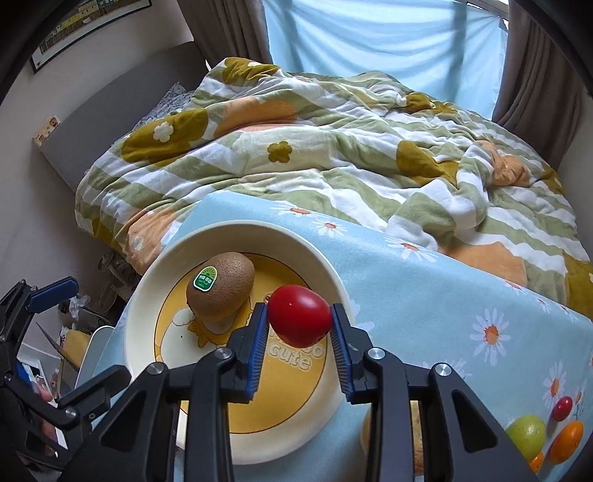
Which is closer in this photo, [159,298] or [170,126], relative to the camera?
[159,298]

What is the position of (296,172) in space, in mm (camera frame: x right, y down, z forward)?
(0, -200, 537)

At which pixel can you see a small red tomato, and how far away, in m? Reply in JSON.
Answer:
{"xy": [299, 314], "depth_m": 0.105}

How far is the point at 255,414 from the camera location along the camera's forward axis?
0.140 metres

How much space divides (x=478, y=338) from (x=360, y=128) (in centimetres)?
60.0

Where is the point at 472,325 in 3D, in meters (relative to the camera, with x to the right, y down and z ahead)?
(0.158, 0.065, 0.153)

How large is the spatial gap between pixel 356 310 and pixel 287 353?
6.6cm

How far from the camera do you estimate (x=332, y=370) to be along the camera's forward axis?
14.0 cm

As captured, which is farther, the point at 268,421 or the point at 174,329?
the point at 174,329

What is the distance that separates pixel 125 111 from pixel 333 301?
126.6 cm

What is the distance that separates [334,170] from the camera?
51.4 centimetres

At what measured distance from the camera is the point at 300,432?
0.366 ft

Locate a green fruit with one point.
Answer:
[526, 436]

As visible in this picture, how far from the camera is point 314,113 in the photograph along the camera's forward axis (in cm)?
63.4

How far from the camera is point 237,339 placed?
0.294 feet

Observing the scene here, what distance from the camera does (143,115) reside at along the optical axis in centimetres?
80.1

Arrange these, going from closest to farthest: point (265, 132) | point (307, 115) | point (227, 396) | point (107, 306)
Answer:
1. point (227, 396)
2. point (265, 132)
3. point (307, 115)
4. point (107, 306)

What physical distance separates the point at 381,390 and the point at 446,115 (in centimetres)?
93.1

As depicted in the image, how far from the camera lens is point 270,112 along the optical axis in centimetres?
60.9
